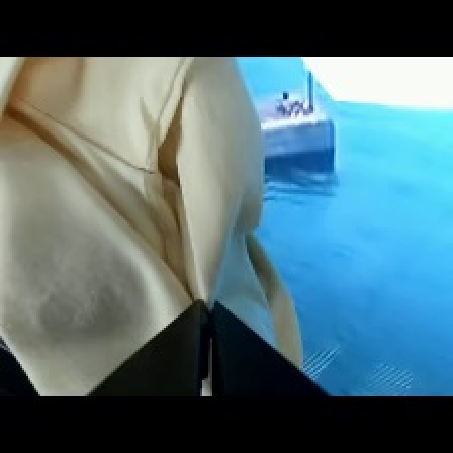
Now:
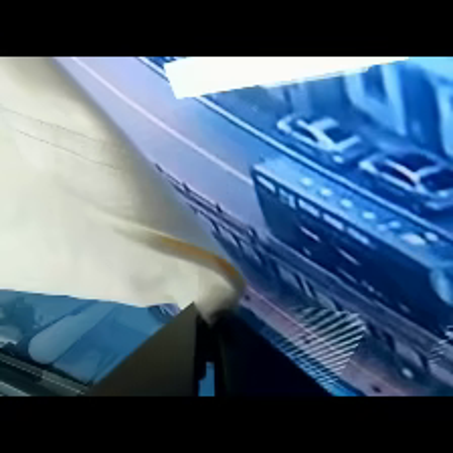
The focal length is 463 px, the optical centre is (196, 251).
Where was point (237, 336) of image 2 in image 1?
on the gripper
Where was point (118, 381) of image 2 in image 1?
on the gripper
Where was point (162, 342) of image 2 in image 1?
on the gripper
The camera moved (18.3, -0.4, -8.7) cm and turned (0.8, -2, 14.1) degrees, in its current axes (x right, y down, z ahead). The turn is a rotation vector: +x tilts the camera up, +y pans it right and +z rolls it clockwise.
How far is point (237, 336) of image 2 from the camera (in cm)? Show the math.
Same point in image 1: it moves with the camera, so can't triangulate
Depth by eye ≈ 13.1 cm
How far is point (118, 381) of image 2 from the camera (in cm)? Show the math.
Same point in image 1: it moves with the camera, so can't triangulate
Depth by eye ≈ 10.4 cm
